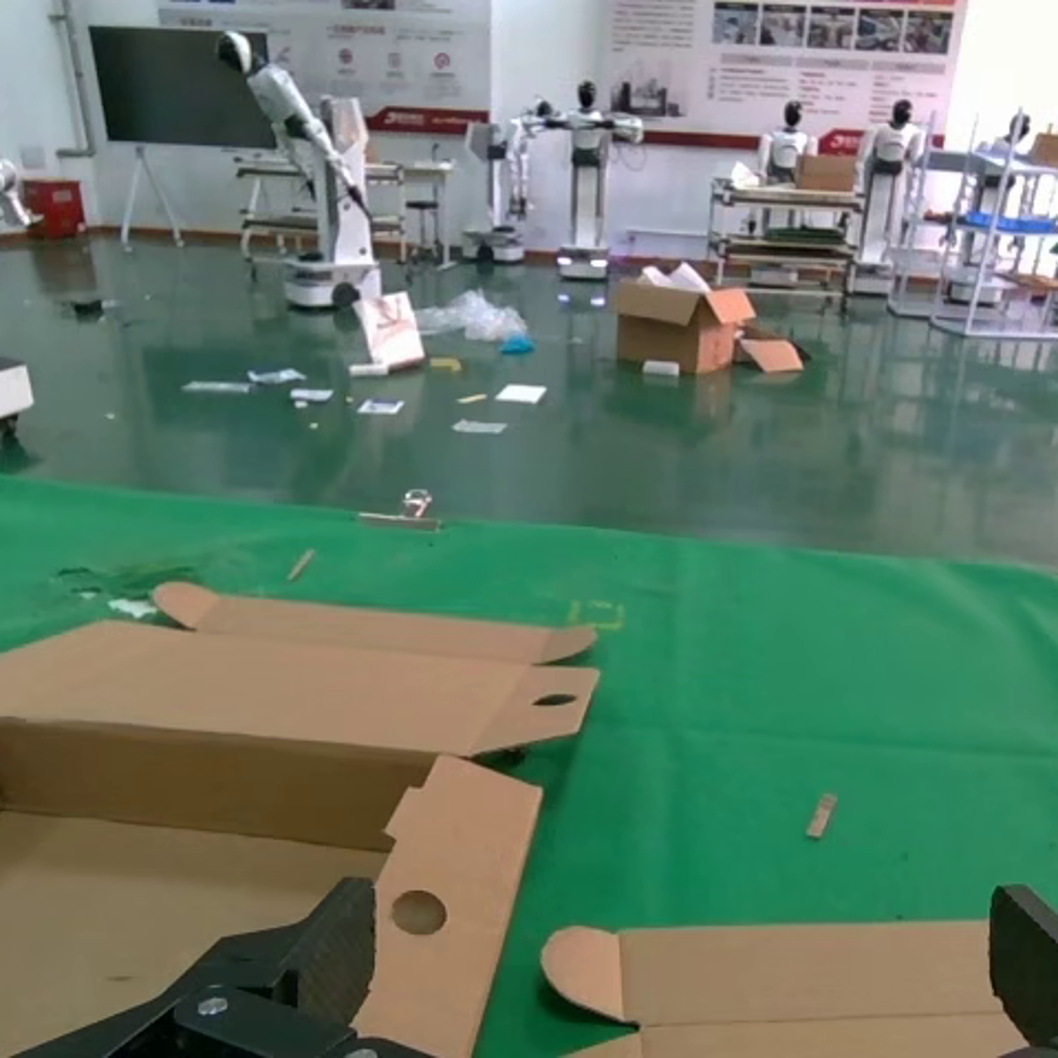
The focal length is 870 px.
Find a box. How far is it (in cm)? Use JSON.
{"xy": [686, 329], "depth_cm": 396.9}
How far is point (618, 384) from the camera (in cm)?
377.0
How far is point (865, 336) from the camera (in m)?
4.69
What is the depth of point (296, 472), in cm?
276.3
